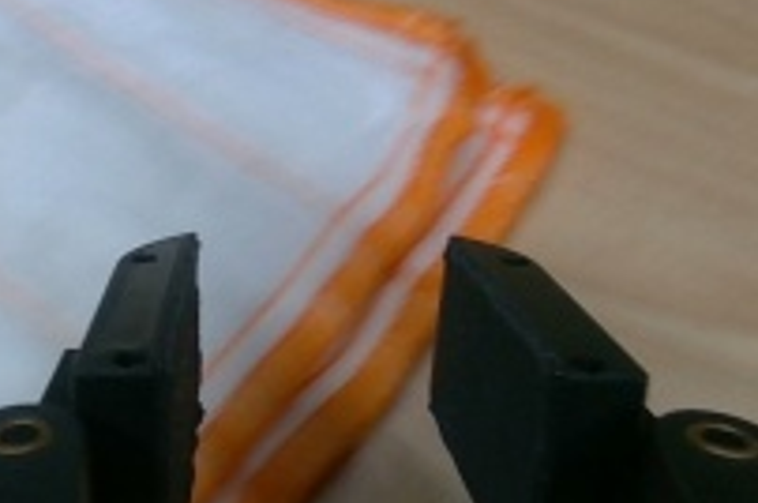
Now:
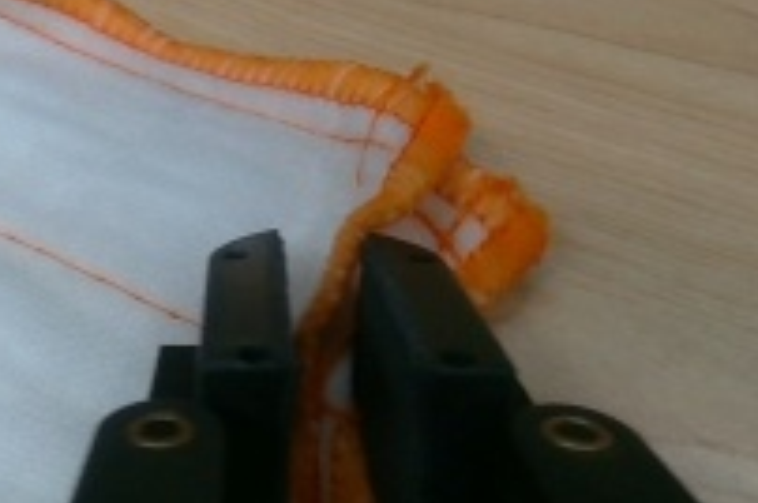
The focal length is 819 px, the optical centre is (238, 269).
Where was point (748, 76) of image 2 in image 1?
[717, 60]
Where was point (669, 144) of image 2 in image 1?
[650, 99]
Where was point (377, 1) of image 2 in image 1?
out of view
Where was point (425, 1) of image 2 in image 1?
out of view
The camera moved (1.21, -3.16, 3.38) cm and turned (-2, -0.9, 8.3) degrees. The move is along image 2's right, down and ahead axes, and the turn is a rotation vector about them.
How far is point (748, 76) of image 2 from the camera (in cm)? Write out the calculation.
In image 1: (717, 60)
Lens distortion: small
Without the rotation = (717, 60) rotated by (2, 0.9, -8.3) degrees = (702, -42)
Parallax in y = -42 - 76 = -118 px
Pixels from centre = -42 - 269 = -311 px
Depth = (focal length * move down - pixels from centre * move ahead) / parallax = (819 * (-3.16) - (-311) * 3.38) / (-118) = (-2588.04 - (-1051.18)) / (-118) = -1536.86 / (-118) = 13.0 cm
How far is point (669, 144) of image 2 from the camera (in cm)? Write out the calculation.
In image 1: (650, 99)
Lens distortion: small
Without the rotation = (650, 99) rotated by (2, 0.9, -8.3) degrees = (639, 8)
Parallax in y = 8 - 144 = -136 px
Pixels from centre = 8 - 269 = -261 px
Depth = (focal length * move down - pixels from centre * move ahead) / parallax = (819 * (-3.16) - (-261) * 3.38) / (-136) = (-2588.04 - (-882.18)) / (-136) = -1705.86 / (-136) = 12.5 cm
